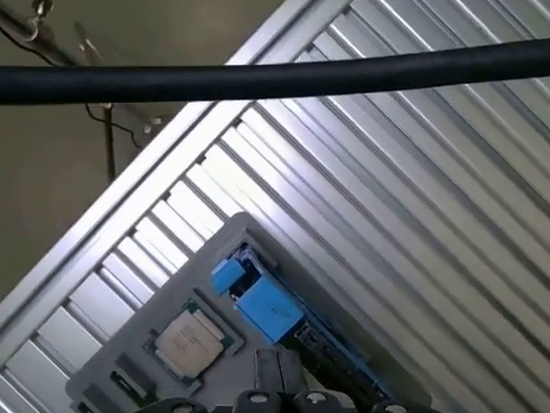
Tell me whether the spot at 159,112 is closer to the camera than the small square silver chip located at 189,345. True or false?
False.

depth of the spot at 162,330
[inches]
14 in.

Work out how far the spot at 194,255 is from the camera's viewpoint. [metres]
0.36 m from the camera.

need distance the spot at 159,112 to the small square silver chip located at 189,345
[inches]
Roughly 32 in in a straight line.

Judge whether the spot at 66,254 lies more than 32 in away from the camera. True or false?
False.

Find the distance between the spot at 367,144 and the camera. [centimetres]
37 cm.

